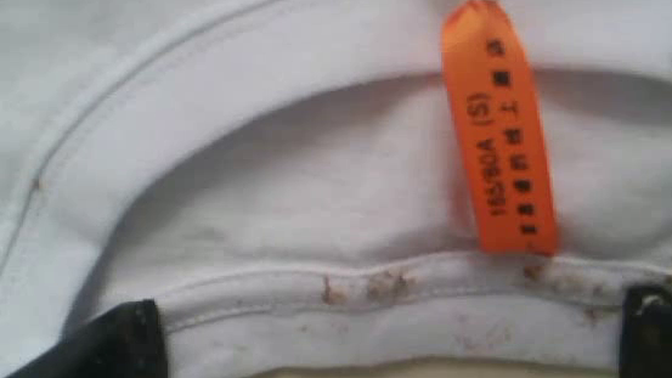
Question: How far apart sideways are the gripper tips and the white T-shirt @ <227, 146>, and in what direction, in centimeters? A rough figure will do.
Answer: Left: 3 centimeters

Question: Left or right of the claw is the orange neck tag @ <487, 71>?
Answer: Right

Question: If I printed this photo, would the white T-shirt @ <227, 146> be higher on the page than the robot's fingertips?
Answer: Yes

